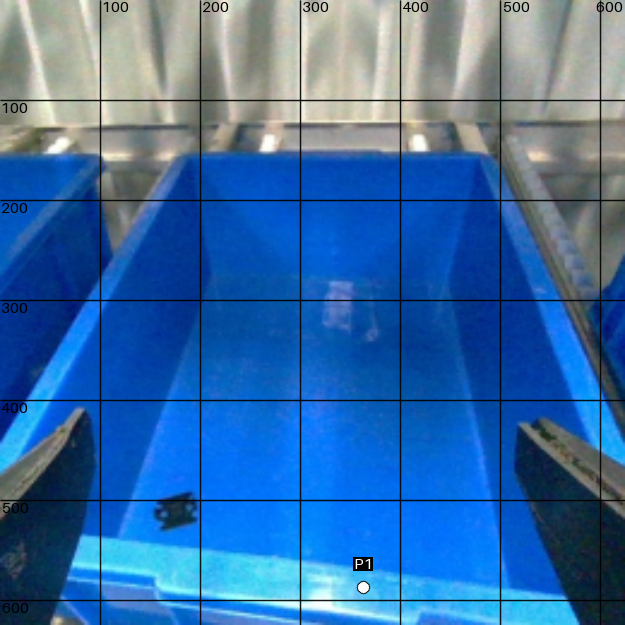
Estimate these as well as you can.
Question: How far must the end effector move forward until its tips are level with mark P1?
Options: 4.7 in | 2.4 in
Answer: 2.4 in

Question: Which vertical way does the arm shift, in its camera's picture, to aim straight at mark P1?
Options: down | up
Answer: down

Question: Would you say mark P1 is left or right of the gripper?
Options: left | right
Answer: right

